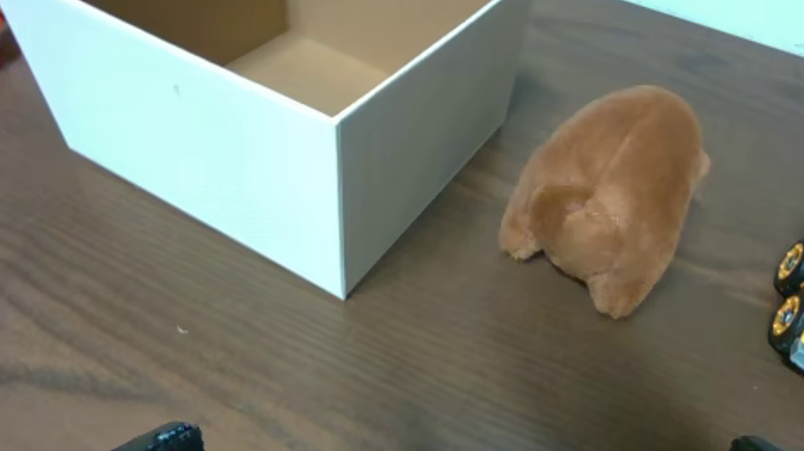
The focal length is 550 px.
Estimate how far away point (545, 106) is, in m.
0.399
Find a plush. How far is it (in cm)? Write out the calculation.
Pixel: (610, 179)
Endpoints: (562, 269), (673, 94)
Size in pixels = √((673 − 562)² + (269 − 94)²) = 207 px
Real size ≈ 9.7 cm
Depth = focal length × real size ÷ size in pixels = 550 × 9.7 ÷ 207 = 25.8 cm
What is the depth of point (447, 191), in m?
0.325
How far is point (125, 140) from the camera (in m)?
0.275
